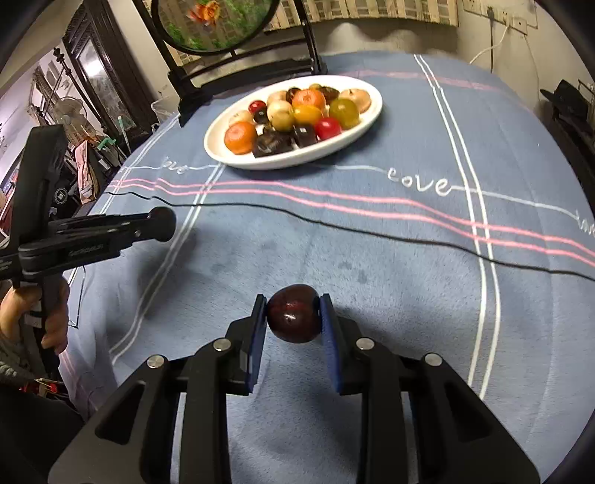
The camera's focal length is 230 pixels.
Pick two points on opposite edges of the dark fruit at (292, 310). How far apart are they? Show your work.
Physical size ≈ 3.1 cm
Edges: (290, 285), (296, 343)
Size in the image = √((296 - 290)² + (343 - 285)²) = 58 px
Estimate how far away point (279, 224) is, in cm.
21.4
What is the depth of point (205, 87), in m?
0.447
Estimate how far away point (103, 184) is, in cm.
145.1
